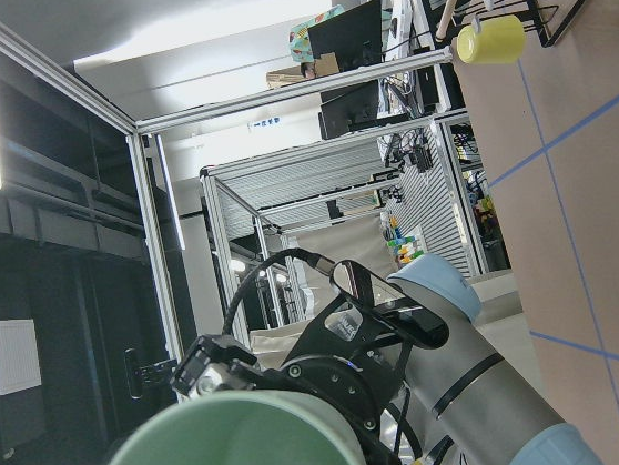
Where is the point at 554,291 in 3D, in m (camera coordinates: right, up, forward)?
(0.534, -0.129, 1.102)

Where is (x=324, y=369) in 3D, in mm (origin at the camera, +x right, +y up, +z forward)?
(10, -86, 325)

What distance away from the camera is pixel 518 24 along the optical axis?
31.00 inches

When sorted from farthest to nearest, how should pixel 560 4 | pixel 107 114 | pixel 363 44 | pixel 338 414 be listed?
pixel 363 44, pixel 107 114, pixel 560 4, pixel 338 414

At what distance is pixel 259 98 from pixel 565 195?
2.825 ft

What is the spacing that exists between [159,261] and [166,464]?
123.4 cm

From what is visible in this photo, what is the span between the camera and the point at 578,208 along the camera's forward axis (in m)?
0.899

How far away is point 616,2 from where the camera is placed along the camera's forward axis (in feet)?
2.136

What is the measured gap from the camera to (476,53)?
0.787 m

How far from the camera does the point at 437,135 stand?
206.6 centimetres

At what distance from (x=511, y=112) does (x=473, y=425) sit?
852 mm

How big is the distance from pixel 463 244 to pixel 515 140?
101.1 centimetres

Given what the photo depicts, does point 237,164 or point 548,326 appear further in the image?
point 237,164

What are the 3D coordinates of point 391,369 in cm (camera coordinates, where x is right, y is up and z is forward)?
(5.7, -9.5, 35.4)

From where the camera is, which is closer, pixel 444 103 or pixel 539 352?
pixel 539 352

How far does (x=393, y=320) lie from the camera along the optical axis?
35.6cm

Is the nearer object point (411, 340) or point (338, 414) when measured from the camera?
point (338, 414)

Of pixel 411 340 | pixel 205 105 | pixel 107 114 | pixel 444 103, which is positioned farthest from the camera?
pixel 444 103

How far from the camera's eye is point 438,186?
86.71 inches

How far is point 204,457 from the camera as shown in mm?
227

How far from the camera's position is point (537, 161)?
3.345 ft

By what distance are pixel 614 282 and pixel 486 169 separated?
585 millimetres

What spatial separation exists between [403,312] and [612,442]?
910 millimetres
